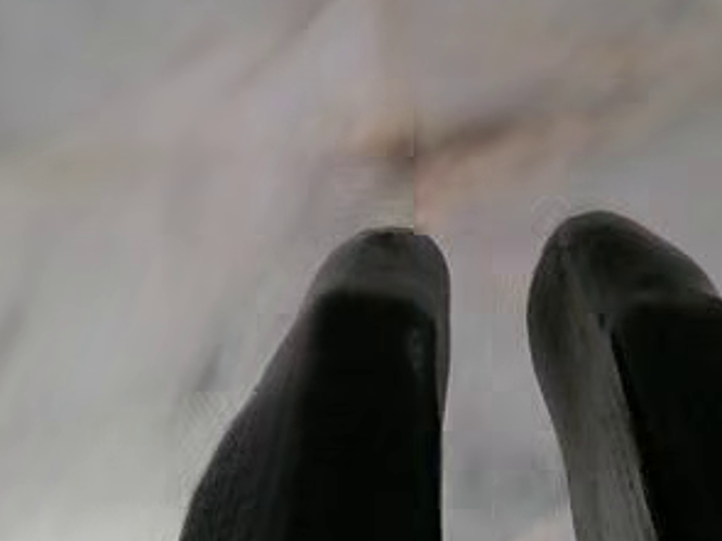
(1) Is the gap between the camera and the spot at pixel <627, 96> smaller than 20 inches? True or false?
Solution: false
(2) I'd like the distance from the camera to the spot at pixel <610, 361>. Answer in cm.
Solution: About 7.1 centimetres from the camera.
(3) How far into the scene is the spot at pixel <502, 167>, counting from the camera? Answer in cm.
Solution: 70.7 centimetres or so.
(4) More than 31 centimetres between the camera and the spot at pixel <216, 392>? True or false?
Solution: true
